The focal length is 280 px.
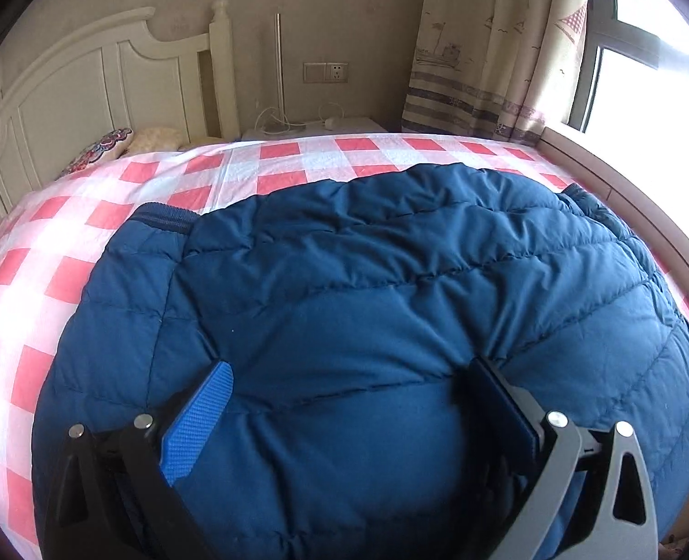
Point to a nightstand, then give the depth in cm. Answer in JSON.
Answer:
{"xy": [314, 128], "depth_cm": 89.9}

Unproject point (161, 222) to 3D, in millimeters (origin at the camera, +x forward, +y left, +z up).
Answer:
(160, 123, 39)

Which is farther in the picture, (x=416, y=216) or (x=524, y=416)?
(x=416, y=216)

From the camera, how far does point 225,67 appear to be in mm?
721

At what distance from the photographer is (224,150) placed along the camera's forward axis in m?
0.383

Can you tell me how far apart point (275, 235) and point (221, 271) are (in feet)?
0.112

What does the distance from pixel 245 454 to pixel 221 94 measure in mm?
1089

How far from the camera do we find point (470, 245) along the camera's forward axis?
13.1 centimetres

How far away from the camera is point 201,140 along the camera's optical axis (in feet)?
2.790

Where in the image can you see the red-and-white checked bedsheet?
[76,238]

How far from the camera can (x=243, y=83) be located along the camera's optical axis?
81.3 centimetres

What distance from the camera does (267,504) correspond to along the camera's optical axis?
0.239ft

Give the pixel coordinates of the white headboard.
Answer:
(76, 86)

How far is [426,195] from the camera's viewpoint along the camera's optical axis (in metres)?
0.153

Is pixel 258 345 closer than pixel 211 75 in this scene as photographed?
Yes

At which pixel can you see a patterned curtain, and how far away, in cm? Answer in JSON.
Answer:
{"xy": [479, 59], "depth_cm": 56.4}

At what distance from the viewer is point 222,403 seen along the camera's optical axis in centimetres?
9.7

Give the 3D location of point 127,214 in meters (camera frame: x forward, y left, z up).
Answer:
(0.266, 0.266, 0.081)

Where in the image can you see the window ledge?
(626, 196)

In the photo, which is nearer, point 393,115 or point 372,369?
point 372,369

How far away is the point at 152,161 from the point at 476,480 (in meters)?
0.516

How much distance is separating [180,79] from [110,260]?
100.6 cm
